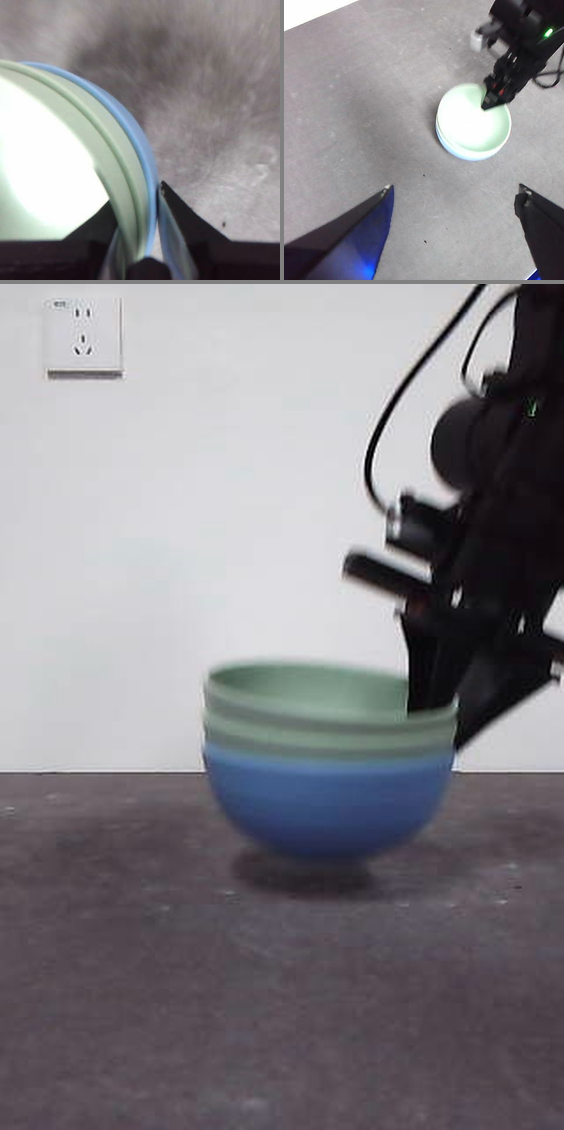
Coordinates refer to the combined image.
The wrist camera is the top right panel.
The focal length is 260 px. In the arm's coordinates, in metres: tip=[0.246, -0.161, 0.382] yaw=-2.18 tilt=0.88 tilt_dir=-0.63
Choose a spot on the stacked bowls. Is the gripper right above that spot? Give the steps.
Stacked bowls: at (474, 121)
Spot straight below the gripper: (451, 263)
Error right in the image ≈ 0.041 m
Error up in the image ≈ 0.241 m
Image right, in the arm's axes = (cos(yaw), sin(yaw)) = (cos(-2.18), sin(-2.18)) = (-0.572, -0.820)
Image up, in the arm's axes = (-sin(yaw), cos(yaw)) = (0.820, -0.572)
Move = error right * image right + error up * image up = 0.041 * (-0.572, -0.820) + 0.241 * (0.820, -0.572) = (0.174, -0.171) m
New position = tip + move = (0.246, -0.161) + (0.174, -0.171) = (0.420, -0.332) m
Distance to move = sqrt(0.174^2 + (-0.171)^2) = 0.244 m
Lined up (within 0.02 m)? 0.244 >= 0.02, so no
